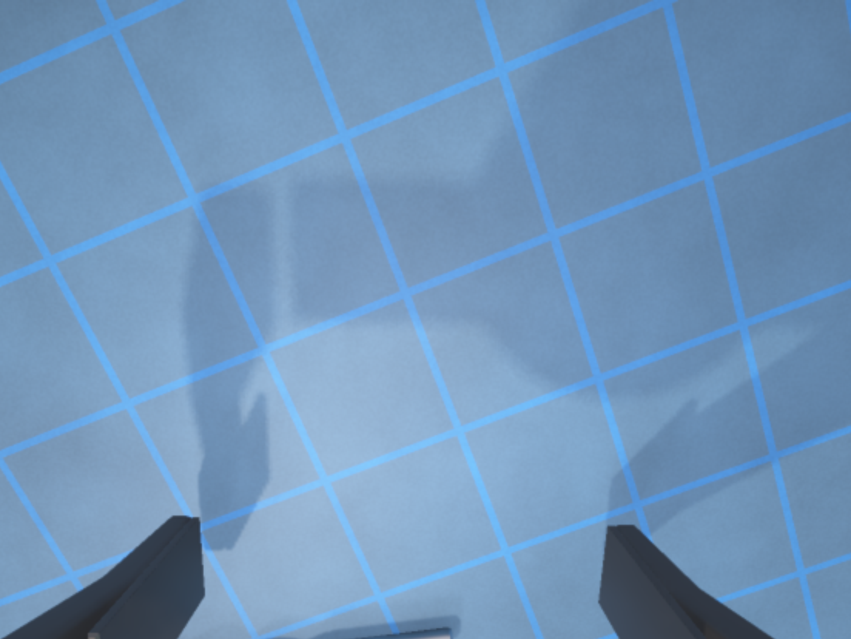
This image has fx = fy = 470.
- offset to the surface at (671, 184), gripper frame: right 0.06 m, up 0.09 m and forward 0.01 m
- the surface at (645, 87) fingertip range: 0.12 m
